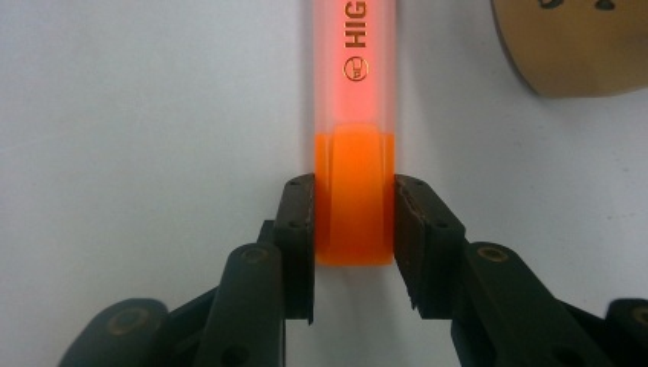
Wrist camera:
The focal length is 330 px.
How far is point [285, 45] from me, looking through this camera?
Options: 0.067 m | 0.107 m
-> 0.107 m
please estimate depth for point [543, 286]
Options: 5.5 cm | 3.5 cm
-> 5.5 cm
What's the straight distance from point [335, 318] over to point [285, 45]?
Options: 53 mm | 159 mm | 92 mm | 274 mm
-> 92 mm
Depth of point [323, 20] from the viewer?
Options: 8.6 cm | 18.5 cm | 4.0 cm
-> 8.6 cm
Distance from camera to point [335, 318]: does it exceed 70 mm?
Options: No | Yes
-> Yes
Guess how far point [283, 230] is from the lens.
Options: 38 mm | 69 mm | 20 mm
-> 69 mm
